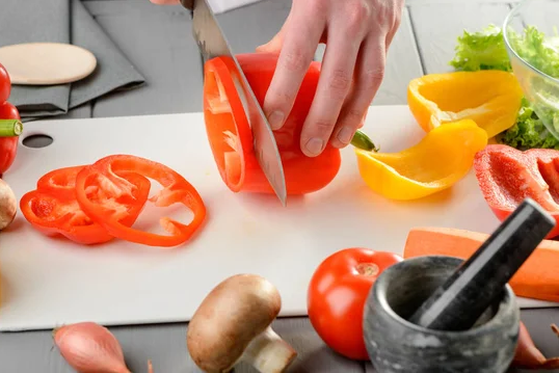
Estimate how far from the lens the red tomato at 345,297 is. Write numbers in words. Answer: Eighty-one centimetres
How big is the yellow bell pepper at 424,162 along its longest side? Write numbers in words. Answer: Nine centimetres
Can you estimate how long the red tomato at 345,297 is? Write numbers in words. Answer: Six centimetres
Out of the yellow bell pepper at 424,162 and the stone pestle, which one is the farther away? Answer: The yellow bell pepper
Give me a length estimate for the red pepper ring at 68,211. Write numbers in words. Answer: Nine centimetres
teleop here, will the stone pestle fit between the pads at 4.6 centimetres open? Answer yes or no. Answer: Yes
